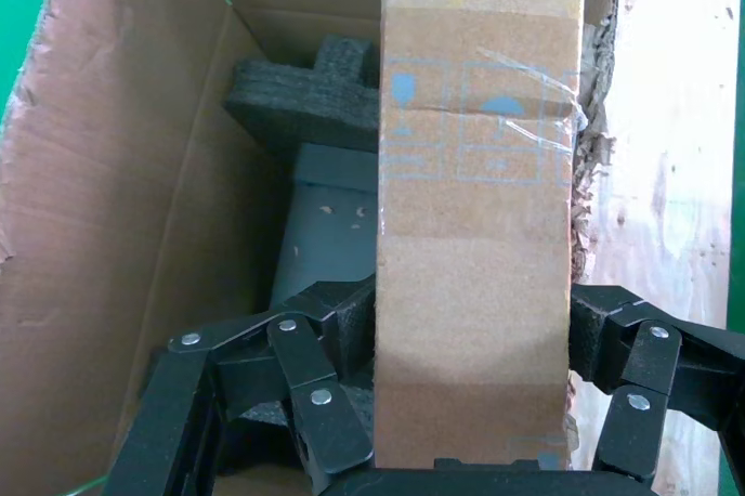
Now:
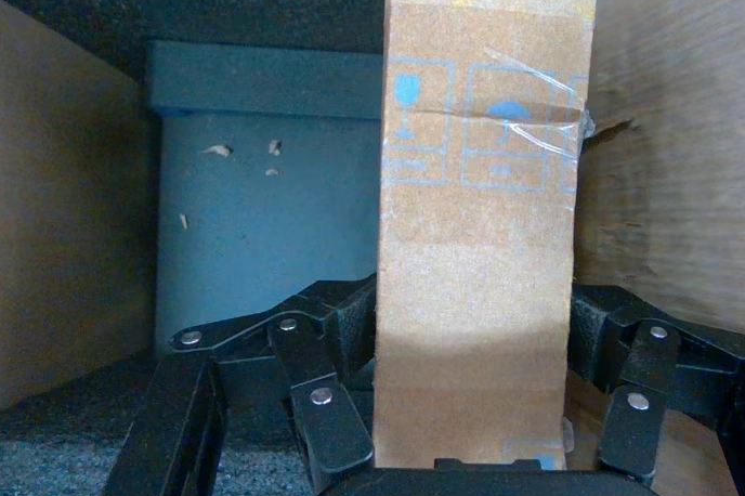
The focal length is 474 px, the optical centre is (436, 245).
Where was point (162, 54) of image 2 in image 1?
[305, 150]
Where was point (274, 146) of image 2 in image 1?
[360, 211]
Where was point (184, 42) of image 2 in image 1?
[319, 144]
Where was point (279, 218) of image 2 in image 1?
[356, 256]
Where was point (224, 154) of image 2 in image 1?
[328, 212]
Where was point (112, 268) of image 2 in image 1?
[246, 275]
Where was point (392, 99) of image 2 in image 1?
moved
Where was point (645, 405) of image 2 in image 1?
on the gripper
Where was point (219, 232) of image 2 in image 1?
[317, 260]
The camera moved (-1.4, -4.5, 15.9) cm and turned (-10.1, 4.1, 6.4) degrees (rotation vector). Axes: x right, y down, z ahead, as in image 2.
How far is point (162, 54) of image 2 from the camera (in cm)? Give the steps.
Same point in image 1: (305, 150)
Lens distortion: small
With the camera's turn undone = (305, 150) rotated by (10.1, -4.1, -6.4) degrees = (244, 74)
Parallax in x = 244 - 162 = 82 px
Pixels from centre = 244 - 436 = -192 px
Depth = (focal length * move right - pixels from centre * move ahead) / parallax = (474 * (-1.4) - (-192) * 15.9) / 82 = (-663.6 - (-3052.8)) / 82 = 2389.2 / 82 = 29.1 cm
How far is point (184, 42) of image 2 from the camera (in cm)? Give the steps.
Same point in image 1: (319, 144)
Lens distortion: small
With the camera's turn undone = (319, 144) rotated by (10.1, -4.1, -6.4) degrees = (259, 66)
Parallax in x = 259 - 184 = 75 px
Pixels from centre = 259 - 436 = -177 px
Depth = (focal length * move right - pixels from centre * move ahead) / parallax = (474 * (-1.4) - (-177) * 15.9) / 75 = (-663.6 - (-2814.3)) / 75 = 2150.7 / 75 = 28.7 cm
